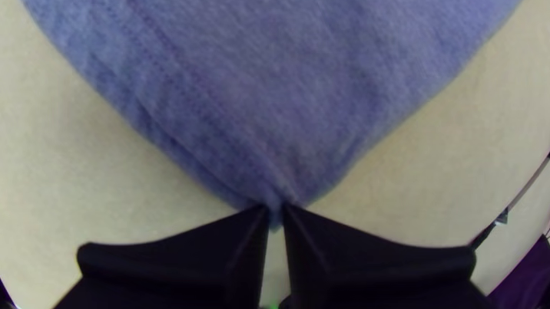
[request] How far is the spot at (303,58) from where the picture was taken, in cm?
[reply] about 9.1 centimetres
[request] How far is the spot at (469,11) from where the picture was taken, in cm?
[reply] about 9.1 centimetres
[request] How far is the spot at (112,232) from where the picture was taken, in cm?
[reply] about 10.8 centimetres
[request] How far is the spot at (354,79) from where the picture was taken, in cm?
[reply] about 9.7 centimetres
